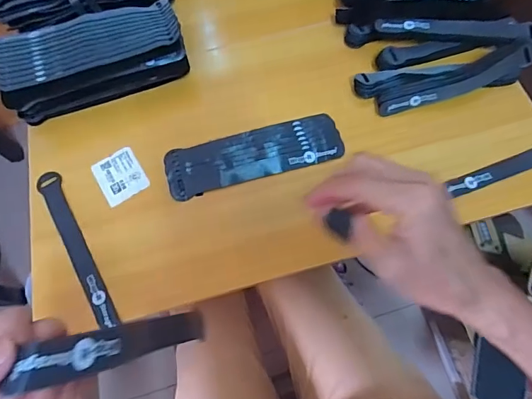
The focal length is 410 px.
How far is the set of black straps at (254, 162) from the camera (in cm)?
47.6
